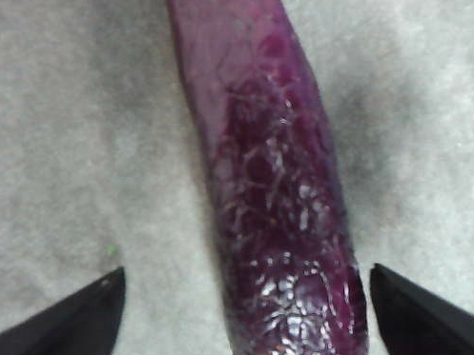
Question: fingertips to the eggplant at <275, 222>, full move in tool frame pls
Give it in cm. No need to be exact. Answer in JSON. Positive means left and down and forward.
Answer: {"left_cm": -1, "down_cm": -3, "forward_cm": -2}

